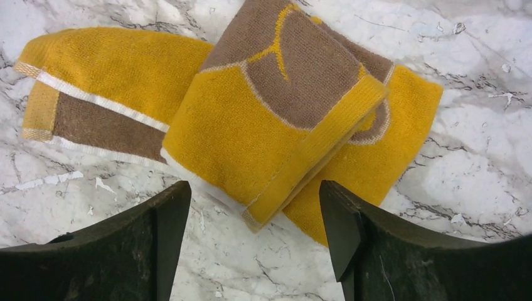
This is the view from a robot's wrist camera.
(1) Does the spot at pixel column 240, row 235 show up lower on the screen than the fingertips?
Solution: Yes.
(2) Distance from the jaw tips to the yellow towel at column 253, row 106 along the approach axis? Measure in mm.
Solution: 41 millimeters in the pointing direction.
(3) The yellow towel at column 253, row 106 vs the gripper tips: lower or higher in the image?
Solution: In the image, the yellow towel at column 253, row 106 appears higher than the gripper tips.
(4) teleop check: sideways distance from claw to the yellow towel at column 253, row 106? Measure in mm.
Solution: 1 millimeter to the left, more or less.
